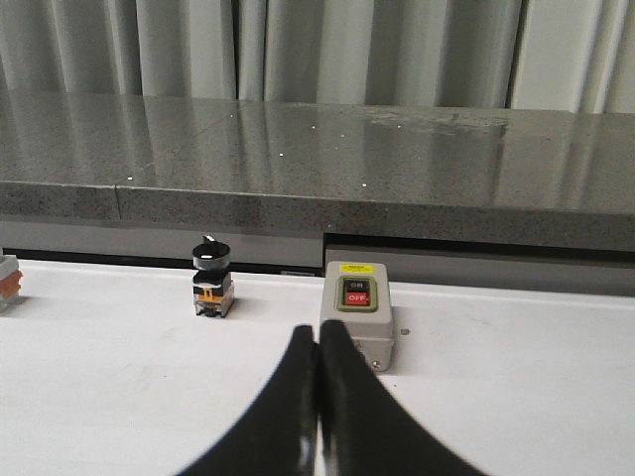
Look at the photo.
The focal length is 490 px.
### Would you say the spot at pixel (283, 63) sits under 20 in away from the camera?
no

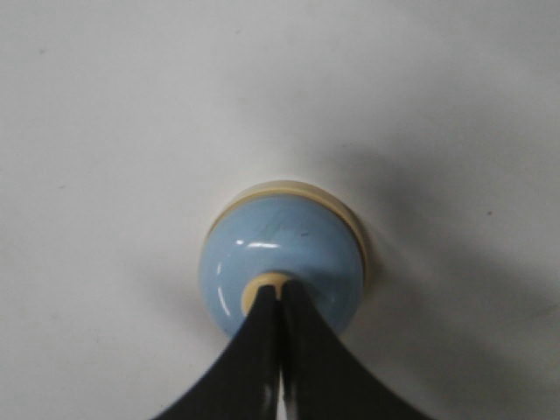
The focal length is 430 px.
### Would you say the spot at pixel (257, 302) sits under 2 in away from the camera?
no

